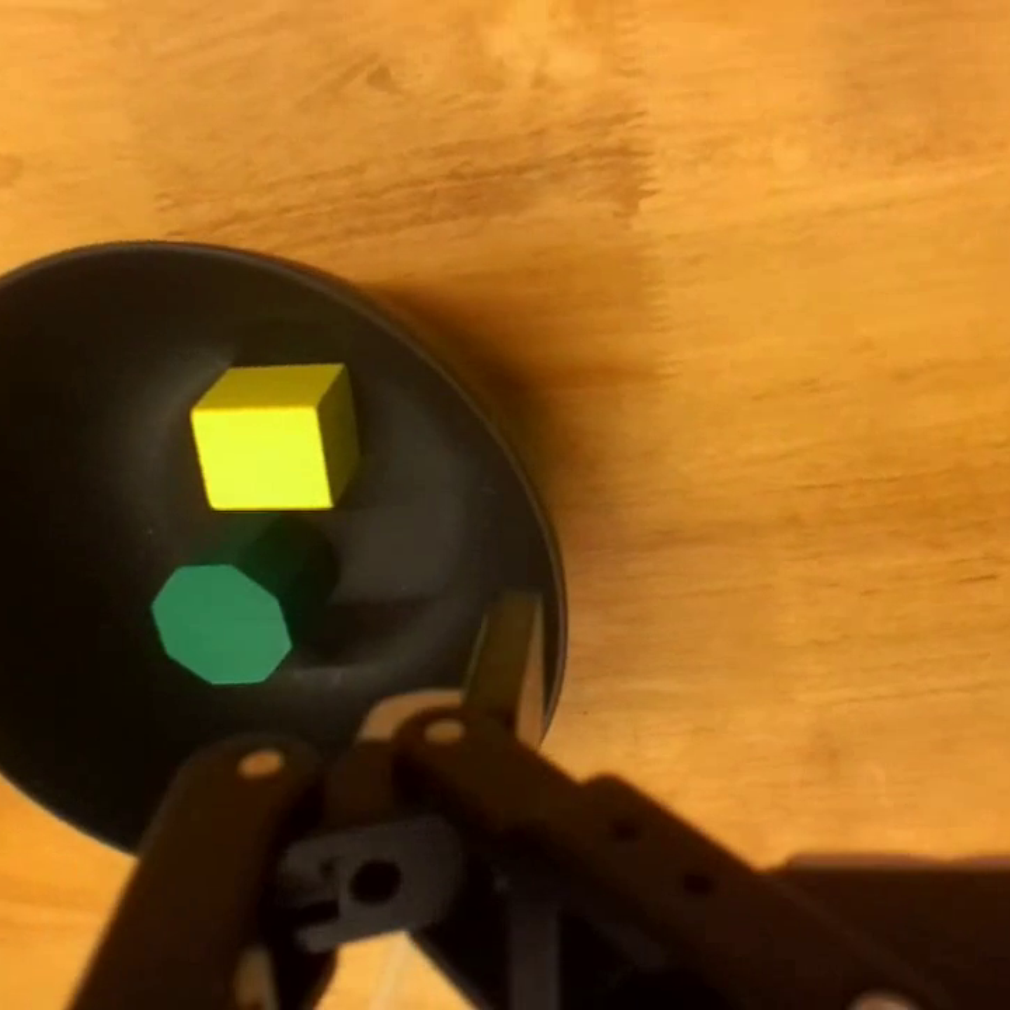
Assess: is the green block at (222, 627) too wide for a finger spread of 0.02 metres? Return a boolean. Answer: True
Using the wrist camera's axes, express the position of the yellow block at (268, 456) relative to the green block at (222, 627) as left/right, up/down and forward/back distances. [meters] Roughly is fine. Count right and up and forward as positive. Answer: (+0.02, +0.05, -0.01)
